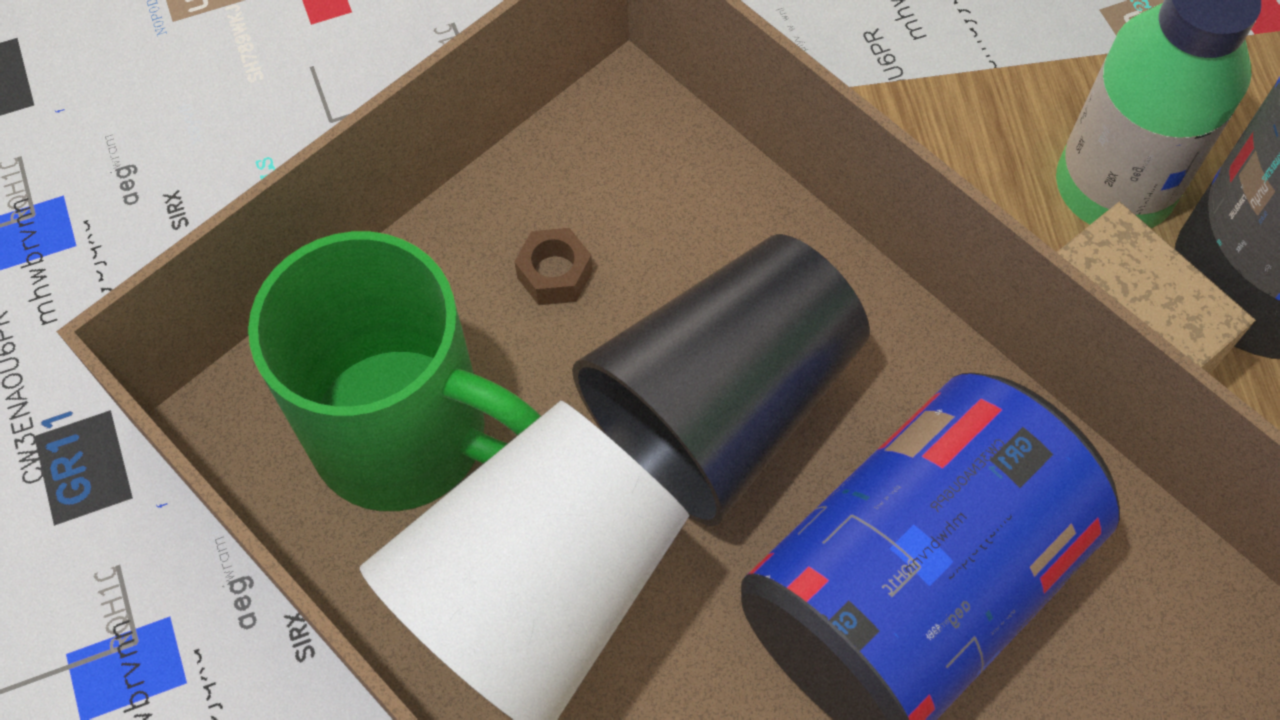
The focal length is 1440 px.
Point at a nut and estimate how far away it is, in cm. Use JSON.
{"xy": [548, 248], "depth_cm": 56.3}
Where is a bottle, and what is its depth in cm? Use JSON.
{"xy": [1157, 108], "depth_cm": 50.6}
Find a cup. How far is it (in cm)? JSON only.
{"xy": [530, 563], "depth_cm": 41.6}
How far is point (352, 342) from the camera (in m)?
0.531
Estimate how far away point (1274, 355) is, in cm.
54.9
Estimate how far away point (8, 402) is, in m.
0.547
